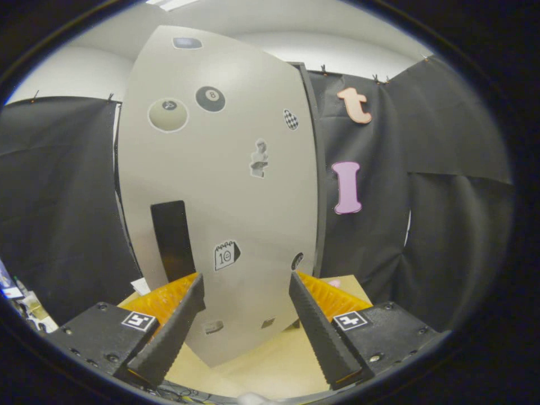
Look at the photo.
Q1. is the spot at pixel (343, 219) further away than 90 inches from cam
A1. no

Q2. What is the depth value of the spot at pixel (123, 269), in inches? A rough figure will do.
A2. I'd say 32 inches.

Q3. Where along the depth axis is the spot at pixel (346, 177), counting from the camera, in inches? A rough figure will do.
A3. Roughly 38 inches from the viewpoint.

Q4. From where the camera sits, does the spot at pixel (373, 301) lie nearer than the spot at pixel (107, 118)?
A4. no

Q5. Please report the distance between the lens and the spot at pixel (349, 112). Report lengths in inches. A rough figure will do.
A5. Maybe 36 inches.

